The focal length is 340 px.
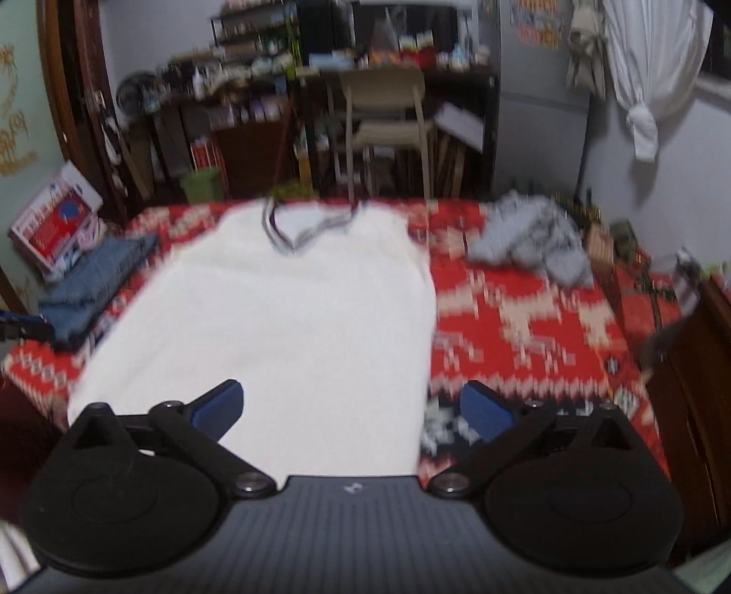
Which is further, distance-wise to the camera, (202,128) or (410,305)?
(202,128)

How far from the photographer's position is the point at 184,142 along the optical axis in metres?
2.217

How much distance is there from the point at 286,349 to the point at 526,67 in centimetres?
164.9

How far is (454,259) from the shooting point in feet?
1.613

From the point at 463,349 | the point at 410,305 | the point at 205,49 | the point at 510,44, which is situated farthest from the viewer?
the point at 205,49

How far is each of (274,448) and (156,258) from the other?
1.546 feet

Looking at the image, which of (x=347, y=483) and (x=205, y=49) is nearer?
(x=347, y=483)

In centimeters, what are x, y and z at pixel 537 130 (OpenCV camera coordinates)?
(92.4, -84.4, 135.2)

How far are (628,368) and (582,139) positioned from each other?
1.617 meters

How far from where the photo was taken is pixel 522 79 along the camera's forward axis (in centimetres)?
120.1

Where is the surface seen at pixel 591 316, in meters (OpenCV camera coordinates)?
(0.320, 0.022, 0.371)

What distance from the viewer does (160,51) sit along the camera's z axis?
1689mm

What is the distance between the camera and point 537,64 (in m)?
1.126

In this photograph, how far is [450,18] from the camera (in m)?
1.437

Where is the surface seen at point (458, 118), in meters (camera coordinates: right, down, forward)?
(0.531, -0.908, 1.458)

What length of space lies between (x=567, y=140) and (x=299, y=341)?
1742 mm

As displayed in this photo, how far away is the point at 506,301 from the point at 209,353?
37.6cm

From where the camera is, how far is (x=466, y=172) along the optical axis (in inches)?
69.40

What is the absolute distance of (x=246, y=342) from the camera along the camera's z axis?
0.381 metres

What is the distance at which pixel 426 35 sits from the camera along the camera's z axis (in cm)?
130.5

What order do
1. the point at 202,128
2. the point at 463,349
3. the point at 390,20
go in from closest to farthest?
the point at 463,349
the point at 390,20
the point at 202,128

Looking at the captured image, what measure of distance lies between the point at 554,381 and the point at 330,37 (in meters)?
1.787

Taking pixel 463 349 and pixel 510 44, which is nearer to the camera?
pixel 463 349
